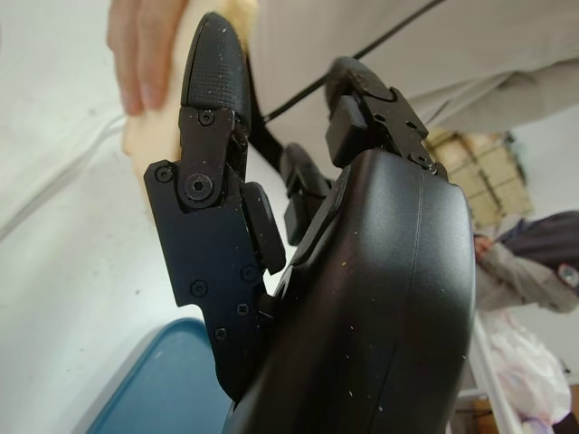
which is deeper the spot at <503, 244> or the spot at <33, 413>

the spot at <503, 244>

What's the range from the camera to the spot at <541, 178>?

roughly 98.1 inches

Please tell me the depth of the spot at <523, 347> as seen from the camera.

roughly 44.9 inches

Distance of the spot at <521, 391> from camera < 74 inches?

yes

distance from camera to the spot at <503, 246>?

roughly 46.6 inches

